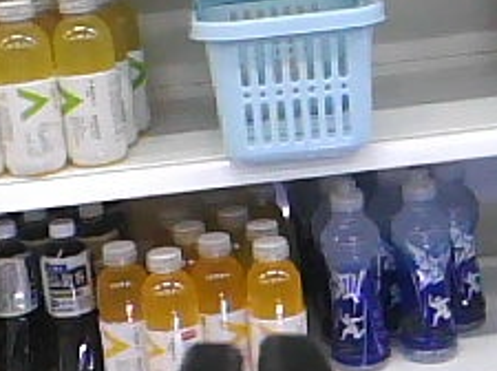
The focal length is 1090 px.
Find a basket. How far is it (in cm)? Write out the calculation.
Location: (288, 87)
Endpoints: (207, 72), (372, 55)
Size in pixels = √((372 - 207)² + (72 - 55)²) = 166 px
True size ≈ 16.4 cm
Distance from the camera = focal length × true size / size in pixels = 1090 × 16.4 / 166 = 107.7 cm
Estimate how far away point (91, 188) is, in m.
1.14
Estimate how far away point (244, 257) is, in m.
1.29
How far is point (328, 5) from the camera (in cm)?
122.5
